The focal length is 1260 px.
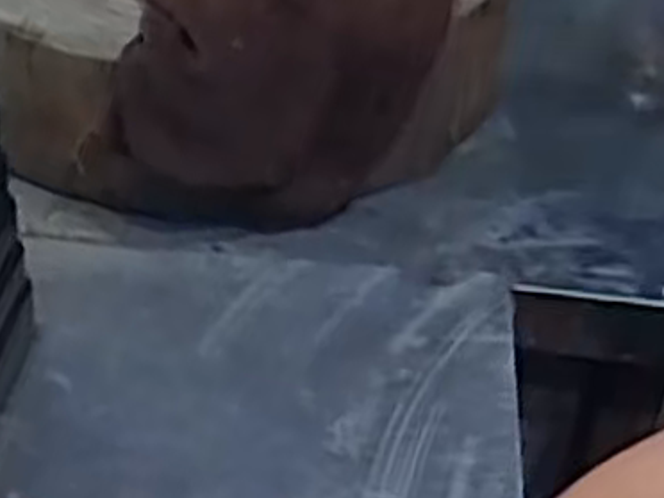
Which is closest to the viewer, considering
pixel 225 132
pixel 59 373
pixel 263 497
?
pixel 263 497

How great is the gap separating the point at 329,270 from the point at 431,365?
91 mm

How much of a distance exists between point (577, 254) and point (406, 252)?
3.99 inches

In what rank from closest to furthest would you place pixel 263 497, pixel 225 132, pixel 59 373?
pixel 263 497 → pixel 59 373 → pixel 225 132

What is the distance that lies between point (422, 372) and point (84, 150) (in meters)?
0.240

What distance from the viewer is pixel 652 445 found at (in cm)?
34.2

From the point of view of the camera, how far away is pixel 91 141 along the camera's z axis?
2.379 ft

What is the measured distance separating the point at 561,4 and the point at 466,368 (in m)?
0.406

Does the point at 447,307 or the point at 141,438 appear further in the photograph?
the point at 447,307

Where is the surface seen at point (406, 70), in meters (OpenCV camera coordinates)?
(0.043, -0.104, 0.737)

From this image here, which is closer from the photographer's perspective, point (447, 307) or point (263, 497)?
point (263, 497)

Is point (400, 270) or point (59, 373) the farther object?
point (400, 270)

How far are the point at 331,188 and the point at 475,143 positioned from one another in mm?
117

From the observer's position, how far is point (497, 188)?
0.790 meters

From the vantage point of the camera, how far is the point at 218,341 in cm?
66.2

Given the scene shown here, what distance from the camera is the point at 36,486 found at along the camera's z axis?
1.907 ft

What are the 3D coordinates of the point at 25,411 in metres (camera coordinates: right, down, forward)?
(-0.153, 0.081, 0.622)

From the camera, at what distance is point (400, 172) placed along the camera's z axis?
77.3 cm

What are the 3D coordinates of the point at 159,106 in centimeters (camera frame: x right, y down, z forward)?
(-9.7, -8.0, 70.0)

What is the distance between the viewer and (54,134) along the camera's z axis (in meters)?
0.728

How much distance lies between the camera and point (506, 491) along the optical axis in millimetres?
593

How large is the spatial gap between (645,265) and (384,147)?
16.5 cm

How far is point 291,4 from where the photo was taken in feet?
2.349
